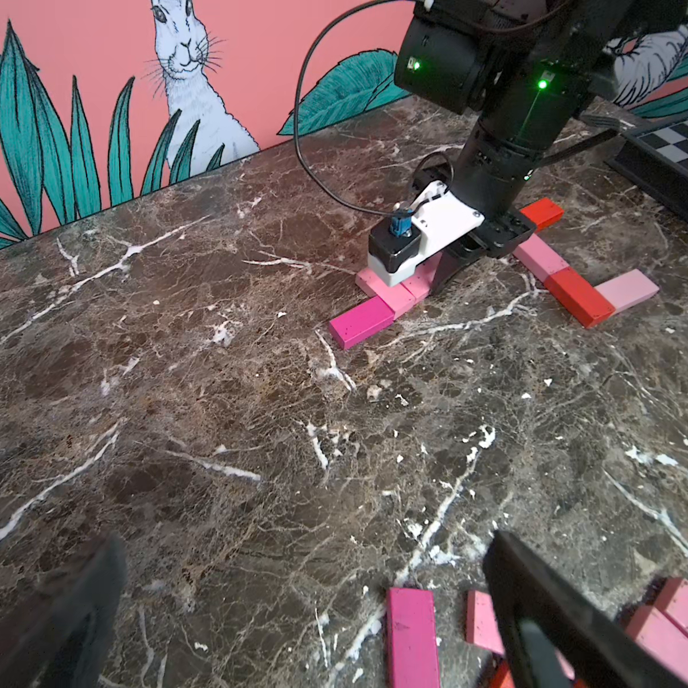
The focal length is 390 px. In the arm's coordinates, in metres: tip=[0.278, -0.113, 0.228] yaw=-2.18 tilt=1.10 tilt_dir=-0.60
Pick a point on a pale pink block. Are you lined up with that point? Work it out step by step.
Pale pink block: pixel (684, 605)
Spot straight below the gripper: (311, 605)
Gap right in the image: about 0.245 m
Gap up in the image: about -0.002 m
Image right, in the arm's axes = (cos(yaw), sin(yaw)) = (cos(-2.18), sin(-2.18)) = (-0.572, -0.820)
Image up, in the arm's axes = (-sin(yaw), cos(yaw)) = (0.820, -0.572)
Move = gap right * image right + gap up * image up = 0.245 * (-0.572, -0.820) + (-0.002) * (0.820, -0.572) = (-0.142, -0.200) m
New position = tip + move = (0.278, -0.113) + (-0.142, -0.200) = (0.136, -0.313) m
Distance to move = sqrt((-0.142)^2 + (-0.200)^2) = 0.245 m
Lined up (within 0.02 m)? 0.245 >= 0.02, so no
